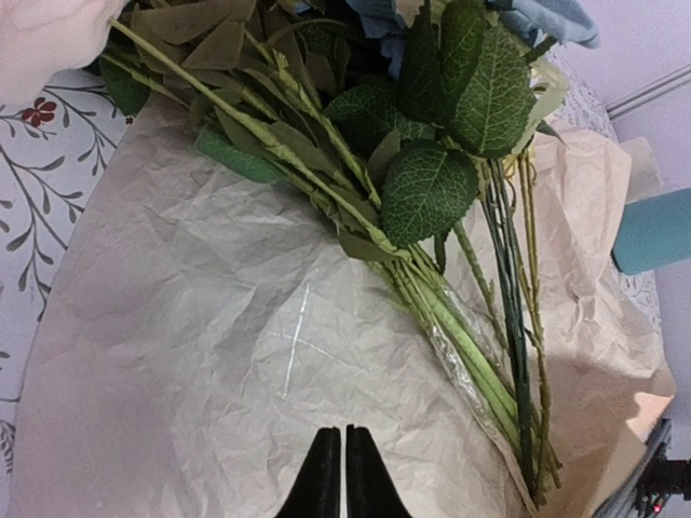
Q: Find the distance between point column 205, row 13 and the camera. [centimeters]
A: I'd say 8.5 cm.
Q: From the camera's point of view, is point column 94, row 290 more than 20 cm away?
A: no
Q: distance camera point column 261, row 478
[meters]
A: That's 0.123 m.
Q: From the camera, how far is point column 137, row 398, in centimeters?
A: 11.0 cm from the camera.
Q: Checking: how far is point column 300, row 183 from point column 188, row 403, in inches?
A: ~3.6 in
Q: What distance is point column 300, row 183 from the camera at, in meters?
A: Depth: 0.131 m.
